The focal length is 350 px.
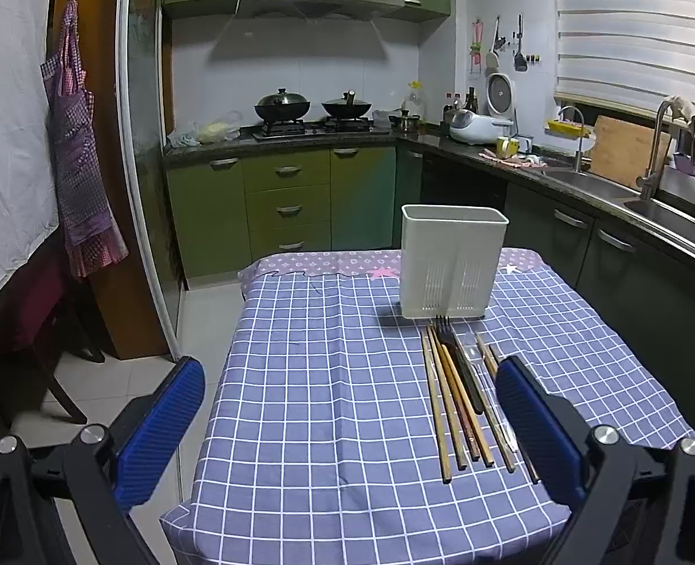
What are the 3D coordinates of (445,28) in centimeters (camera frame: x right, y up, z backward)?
(65.8, 169.2, -184.8)

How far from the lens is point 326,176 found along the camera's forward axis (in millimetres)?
1876

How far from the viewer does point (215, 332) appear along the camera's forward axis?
164.0 cm

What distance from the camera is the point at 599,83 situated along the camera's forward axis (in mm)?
1150

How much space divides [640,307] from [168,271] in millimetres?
1869

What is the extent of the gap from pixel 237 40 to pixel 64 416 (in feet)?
7.418

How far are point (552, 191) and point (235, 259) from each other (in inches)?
64.53

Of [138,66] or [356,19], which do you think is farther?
[356,19]

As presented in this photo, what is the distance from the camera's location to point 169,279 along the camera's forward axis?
1.574 metres

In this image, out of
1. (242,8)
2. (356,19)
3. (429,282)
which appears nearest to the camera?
(429,282)

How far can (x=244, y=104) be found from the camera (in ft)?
6.522

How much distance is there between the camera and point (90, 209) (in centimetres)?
96.9

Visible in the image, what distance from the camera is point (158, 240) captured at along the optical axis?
1.401 metres

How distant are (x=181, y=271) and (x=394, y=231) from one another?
1325mm

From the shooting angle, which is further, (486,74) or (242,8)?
(486,74)

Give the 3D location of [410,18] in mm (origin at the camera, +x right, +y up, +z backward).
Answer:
(444, 1850, -1949)

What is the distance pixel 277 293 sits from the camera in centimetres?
58.8

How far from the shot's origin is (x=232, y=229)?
1.844 m

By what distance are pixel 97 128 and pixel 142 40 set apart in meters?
0.545

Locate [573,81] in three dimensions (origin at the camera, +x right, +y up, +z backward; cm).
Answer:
(114.8, 99.7, -128.9)

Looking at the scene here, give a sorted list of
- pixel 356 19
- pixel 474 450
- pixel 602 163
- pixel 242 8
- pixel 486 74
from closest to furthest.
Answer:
pixel 474 450, pixel 602 163, pixel 242 8, pixel 486 74, pixel 356 19

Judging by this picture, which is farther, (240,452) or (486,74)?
(486,74)

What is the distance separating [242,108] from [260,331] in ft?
6.502
